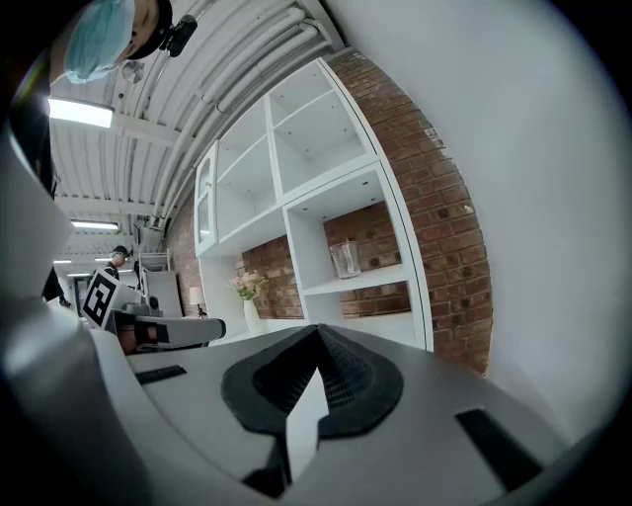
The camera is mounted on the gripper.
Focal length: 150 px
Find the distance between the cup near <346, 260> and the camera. 0.396 metres
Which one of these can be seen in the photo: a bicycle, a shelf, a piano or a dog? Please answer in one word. Shelf
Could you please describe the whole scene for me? This is a wide, fisheye view of an indoor room with a tall white shelving unit standing near exposed brick and a plain pale wall. A dark gripper is in the foreground, and a person wearing a face mask is partly visible at the upper left. Farther back, there is another person and some equipment under bright ceiling lights.
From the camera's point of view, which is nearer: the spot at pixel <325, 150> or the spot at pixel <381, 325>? the spot at pixel <381, 325>
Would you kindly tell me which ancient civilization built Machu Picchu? Machu Picchu was built by the Inca civilization in the fifteenth century.
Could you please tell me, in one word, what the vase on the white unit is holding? Flowers
